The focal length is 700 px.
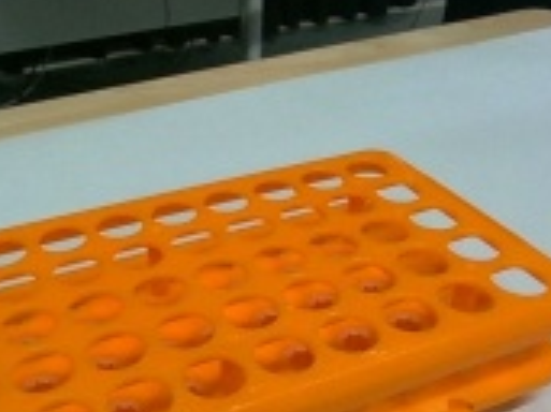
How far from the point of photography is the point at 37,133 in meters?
0.442

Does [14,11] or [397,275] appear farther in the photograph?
[14,11]

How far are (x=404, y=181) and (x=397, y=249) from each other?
54 mm

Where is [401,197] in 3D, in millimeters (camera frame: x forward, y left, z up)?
(338, -58, 3)

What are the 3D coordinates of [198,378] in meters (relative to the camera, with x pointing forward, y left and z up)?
(0.206, 0.023, -0.051)

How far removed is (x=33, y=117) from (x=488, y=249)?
0.353 m

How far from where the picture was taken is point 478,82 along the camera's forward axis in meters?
0.541

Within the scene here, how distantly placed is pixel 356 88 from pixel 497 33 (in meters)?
0.245

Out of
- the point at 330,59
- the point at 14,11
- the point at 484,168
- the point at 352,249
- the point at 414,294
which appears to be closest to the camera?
the point at 414,294

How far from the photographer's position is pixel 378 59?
2.091 ft

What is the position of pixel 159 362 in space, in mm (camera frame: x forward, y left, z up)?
(204, 35, -46)

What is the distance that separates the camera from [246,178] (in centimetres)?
30.3

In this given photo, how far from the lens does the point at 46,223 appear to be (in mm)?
266

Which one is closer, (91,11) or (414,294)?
(414,294)

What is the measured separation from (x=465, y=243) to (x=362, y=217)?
4.8cm

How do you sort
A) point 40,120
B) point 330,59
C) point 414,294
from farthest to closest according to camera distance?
point 330,59
point 40,120
point 414,294

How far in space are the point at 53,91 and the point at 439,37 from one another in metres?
1.573

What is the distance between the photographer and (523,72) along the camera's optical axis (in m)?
0.560

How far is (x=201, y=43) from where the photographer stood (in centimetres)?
238.7

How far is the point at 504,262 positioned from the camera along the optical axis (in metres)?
0.257

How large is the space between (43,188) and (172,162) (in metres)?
0.077

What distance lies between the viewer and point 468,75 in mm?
549

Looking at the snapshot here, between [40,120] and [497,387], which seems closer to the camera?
[497,387]
